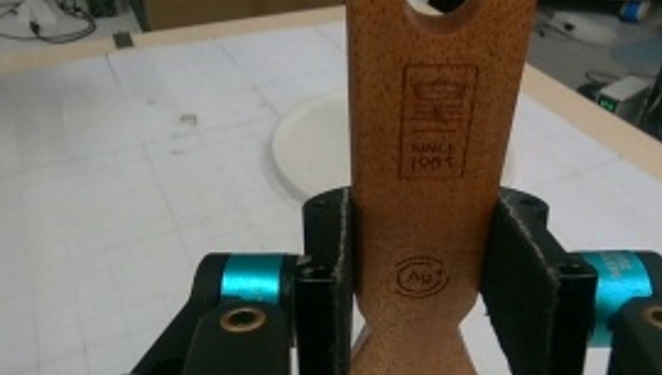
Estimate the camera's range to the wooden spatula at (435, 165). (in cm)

About 8.5 cm.

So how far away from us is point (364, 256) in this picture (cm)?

Close to 9.4 cm.

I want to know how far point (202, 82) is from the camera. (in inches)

Around 22.3 in.

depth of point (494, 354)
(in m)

I'd say 0.298 m.

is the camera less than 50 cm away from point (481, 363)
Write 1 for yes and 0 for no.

1

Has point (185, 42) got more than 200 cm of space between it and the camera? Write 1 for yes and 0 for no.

0

